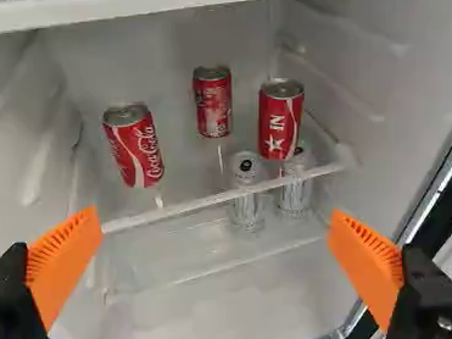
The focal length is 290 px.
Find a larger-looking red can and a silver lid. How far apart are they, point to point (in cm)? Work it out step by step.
Larger-looking red can: pixel (211, 81), depth ≈ 40.5 cm
Silver lid: pixel (282, 89), depth ≈ 36.9 cm
Gap across the image ≈ 9.3 cm
Depth gap = 40.5 - 36.9 = 3.6 cm
Distance = √(gap across the image² + depth gap²) = √(9.3² + 3.6²) = 10.0 cm
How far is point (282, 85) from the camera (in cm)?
37.6
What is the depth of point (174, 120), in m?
0.58
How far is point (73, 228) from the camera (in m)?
0.15
